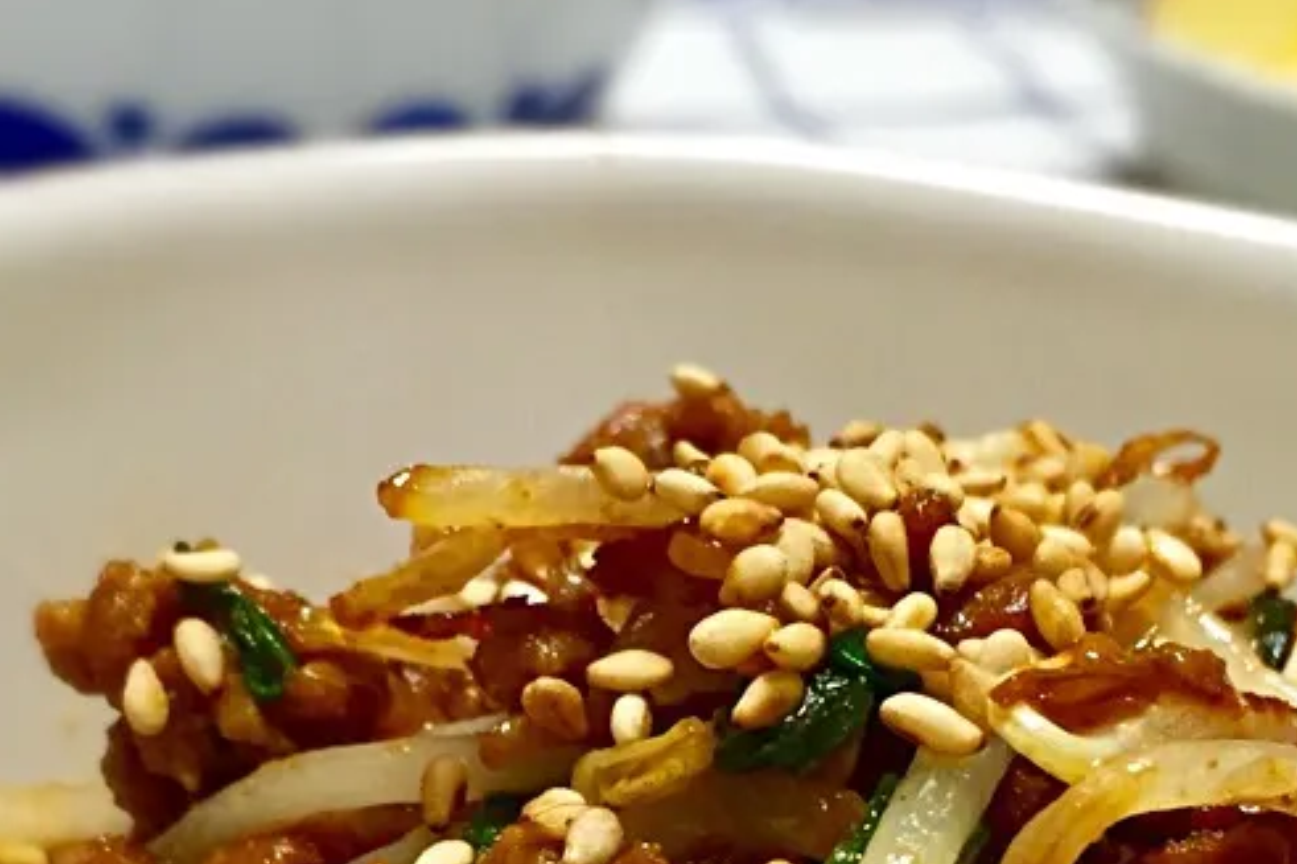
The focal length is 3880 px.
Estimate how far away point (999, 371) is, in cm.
29.5
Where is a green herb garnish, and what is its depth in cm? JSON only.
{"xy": [817, 712], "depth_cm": 21.6}
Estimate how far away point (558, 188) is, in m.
0.30
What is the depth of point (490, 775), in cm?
22.4
